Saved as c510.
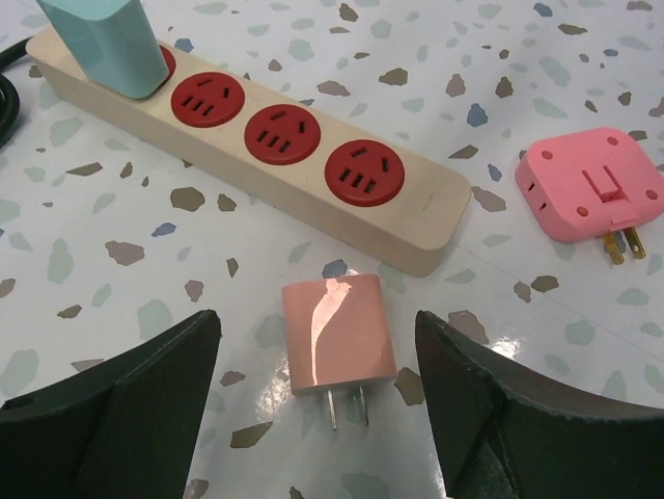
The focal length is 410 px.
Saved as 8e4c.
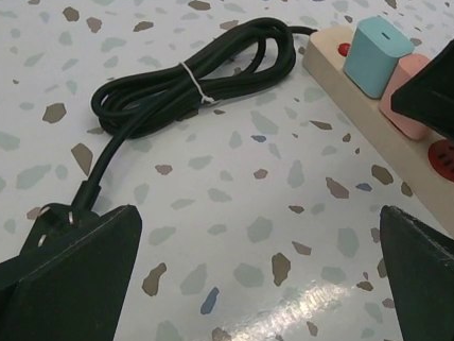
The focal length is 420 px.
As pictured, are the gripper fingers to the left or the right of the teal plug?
left
